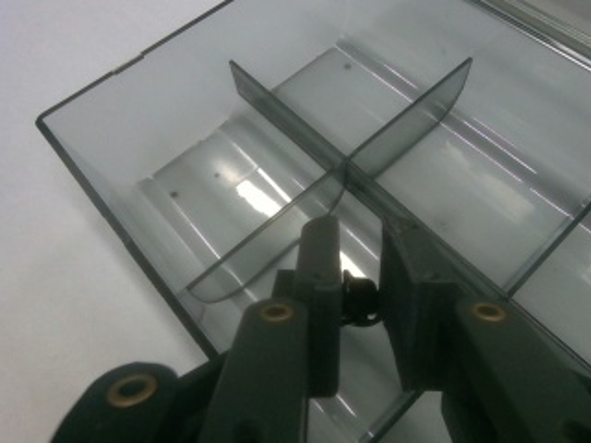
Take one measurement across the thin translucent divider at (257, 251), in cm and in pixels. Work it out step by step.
Actual size: about 5.7 cm
Edge pixels: (200, 298), (344, 181)
Size in pixels = sqrt((344 - 200)^2 + (298 - 181)^2) = 186 px
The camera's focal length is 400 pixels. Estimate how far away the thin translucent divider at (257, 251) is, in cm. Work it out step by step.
Distance = focal length * actual size / size in pixels = 400 * 5.7 / 186 = 12.3 cm
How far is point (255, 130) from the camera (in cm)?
15.9
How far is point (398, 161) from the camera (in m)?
0.15
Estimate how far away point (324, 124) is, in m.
0.16
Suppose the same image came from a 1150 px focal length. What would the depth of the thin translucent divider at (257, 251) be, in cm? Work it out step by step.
Distance = focal length * actual size / size in pixels = 1150 * 5.7 / 186 = 35.2 cm
